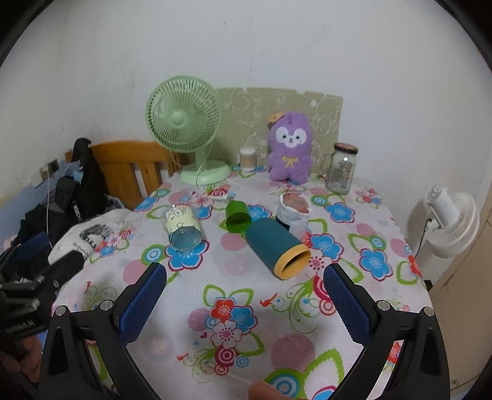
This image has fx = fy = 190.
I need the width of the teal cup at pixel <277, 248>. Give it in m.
0.065 m
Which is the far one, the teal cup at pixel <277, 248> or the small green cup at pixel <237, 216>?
the small green cup
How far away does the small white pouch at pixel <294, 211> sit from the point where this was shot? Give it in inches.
12.9 in
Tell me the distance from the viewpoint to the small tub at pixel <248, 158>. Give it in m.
0.624 m
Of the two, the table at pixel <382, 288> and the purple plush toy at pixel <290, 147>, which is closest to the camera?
the table
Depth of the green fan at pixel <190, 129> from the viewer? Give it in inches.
17.3 in
